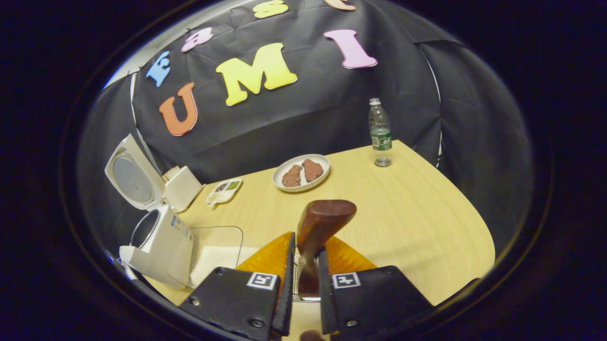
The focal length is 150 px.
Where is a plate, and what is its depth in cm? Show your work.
Location: (317, 157)
Edge pixels: (274, 183), (329, 163)
Apparent size = √((329 - 274)² + (183 - 163)²) = 59 px
Real size ≈ 20.6 cm
Depth = focal length · real size / apparent size = 150 · 20.6 / 59 = 52.4 cm
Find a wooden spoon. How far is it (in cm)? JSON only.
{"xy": [332, 217], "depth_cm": 7.5}
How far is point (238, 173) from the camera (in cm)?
76.6
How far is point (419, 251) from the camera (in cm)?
17.6
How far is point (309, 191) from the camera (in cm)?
44.1
